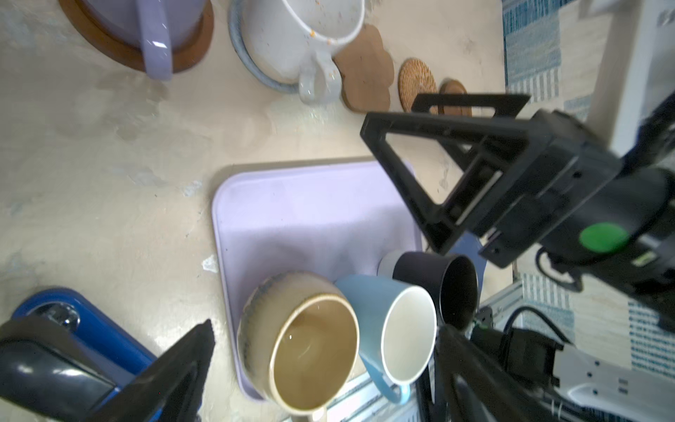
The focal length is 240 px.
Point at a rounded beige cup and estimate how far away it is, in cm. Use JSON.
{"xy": [294, 343], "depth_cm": 24.3}
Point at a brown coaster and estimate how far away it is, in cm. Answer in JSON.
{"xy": [120, 51], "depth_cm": 18.8}
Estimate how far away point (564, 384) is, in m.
0.32
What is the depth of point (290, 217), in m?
0.27
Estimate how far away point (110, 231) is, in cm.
18.9
